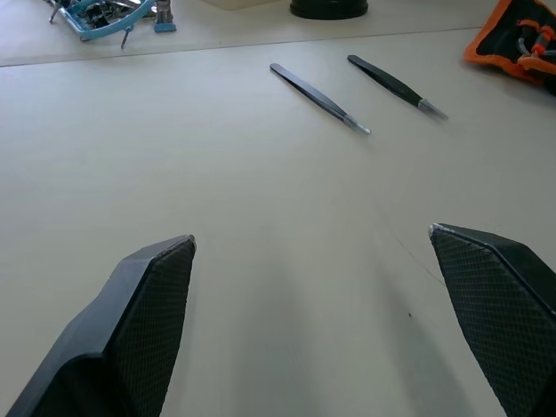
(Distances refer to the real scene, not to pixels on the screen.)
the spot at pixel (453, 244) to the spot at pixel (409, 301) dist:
4.4 cm.
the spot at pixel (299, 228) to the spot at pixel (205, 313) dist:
5.3 cm.
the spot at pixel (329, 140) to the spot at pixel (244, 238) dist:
8.7 cm.
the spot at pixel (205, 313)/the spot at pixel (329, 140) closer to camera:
The spot at pixel (205, 313).
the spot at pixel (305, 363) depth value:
11.0 cm.
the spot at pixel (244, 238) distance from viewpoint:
14.7 cm.
